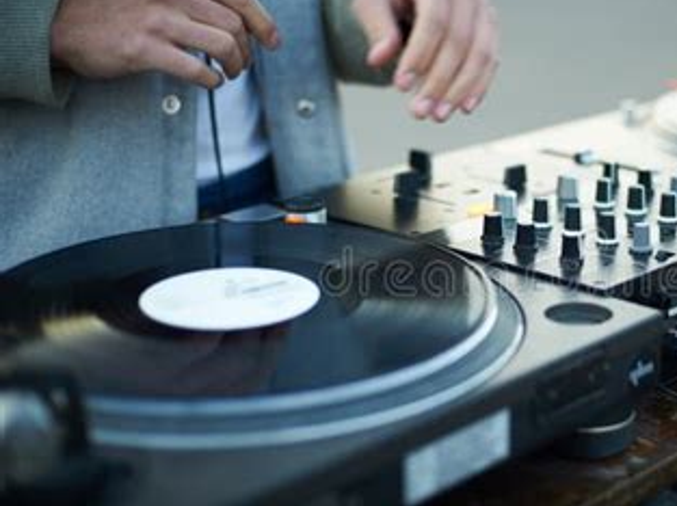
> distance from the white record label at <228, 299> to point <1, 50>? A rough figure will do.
274 mm
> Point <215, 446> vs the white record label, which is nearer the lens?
point <215, 446>
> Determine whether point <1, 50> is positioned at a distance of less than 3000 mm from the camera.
yes
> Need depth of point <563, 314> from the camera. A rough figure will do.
1020 mm
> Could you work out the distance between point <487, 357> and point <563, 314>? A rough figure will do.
86 mm
